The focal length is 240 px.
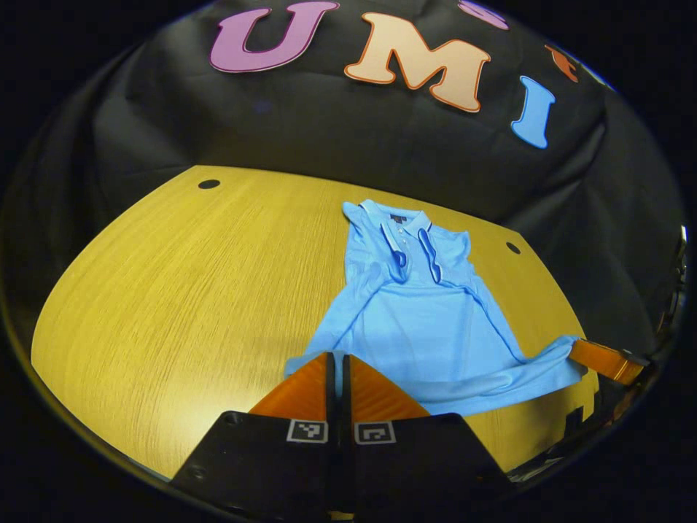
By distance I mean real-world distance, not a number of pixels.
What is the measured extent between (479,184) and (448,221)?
0.548 feet

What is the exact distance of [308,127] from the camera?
460 mm

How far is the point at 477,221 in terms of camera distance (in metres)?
0.594

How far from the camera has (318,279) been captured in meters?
0.303

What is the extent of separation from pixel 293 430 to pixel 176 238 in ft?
1.189

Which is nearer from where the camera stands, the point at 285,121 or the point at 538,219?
the point at 285,121

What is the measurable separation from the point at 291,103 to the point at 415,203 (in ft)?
1.389

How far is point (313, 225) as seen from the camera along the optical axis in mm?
396

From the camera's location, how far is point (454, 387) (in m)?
0.202

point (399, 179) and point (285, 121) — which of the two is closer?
point (285, 121)

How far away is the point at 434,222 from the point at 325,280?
34.7 centimetres

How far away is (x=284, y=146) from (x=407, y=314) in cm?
51.2

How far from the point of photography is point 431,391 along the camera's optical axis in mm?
197

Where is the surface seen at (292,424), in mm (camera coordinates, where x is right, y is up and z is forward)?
(-19, -66, 62)

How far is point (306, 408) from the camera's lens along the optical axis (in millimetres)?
79

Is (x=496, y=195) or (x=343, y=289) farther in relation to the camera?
(x=496, y=195)

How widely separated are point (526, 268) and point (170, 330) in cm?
69.9

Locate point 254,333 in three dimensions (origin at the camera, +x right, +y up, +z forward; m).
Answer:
(-0.099, -0.087, 0.222)

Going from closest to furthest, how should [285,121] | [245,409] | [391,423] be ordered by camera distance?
1. [391,423]
2. [245,409]
3. [285,121]

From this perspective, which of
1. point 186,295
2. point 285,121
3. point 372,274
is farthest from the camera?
point 285,121

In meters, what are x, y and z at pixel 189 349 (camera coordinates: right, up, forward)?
(-0.164, -0.103, 0.185)

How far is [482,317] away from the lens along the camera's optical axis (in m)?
0.300

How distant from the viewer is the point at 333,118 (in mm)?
442
